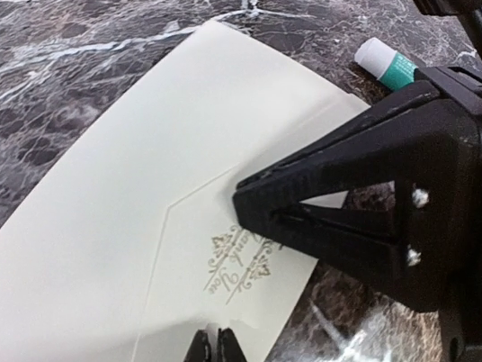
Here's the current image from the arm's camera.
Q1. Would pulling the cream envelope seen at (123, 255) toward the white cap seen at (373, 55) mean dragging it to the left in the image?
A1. No

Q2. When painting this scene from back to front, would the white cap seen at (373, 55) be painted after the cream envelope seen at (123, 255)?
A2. No

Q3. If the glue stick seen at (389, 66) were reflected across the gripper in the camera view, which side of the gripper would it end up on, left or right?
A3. Left

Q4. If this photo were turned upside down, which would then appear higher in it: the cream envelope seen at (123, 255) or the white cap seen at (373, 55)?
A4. The cream envelope

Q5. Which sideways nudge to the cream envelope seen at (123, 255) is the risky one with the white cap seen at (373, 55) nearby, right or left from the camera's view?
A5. Right

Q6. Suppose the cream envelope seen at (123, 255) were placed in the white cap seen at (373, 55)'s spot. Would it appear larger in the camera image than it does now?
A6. No

